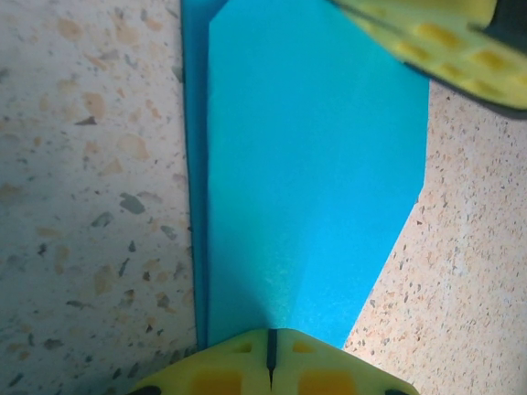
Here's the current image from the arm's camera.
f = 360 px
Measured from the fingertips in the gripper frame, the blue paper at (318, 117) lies 0 inches right, 2 inches up and 1 inch forward.
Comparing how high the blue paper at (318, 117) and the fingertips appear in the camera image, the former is higher.
